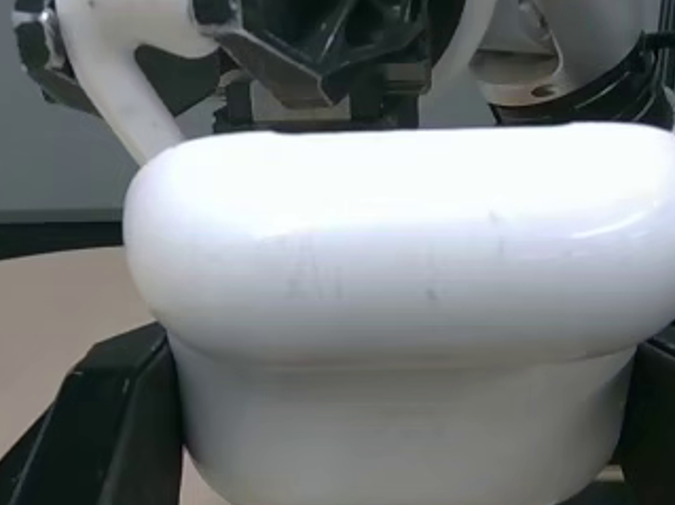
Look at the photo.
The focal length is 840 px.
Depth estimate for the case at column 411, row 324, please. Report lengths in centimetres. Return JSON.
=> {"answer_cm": 7.2}
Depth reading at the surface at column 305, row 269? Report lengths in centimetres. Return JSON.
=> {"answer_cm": 7.1}
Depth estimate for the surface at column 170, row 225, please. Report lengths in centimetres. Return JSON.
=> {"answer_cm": 7.4}
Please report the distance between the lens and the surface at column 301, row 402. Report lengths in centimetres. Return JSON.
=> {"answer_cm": 8.5}
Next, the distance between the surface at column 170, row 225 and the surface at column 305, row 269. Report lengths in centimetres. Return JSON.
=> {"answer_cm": 1.3}
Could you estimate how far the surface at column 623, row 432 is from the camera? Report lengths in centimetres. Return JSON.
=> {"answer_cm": 9.4}
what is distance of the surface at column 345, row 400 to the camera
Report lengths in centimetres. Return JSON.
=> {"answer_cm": 8.5}
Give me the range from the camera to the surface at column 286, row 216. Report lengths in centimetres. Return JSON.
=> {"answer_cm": 7.2}
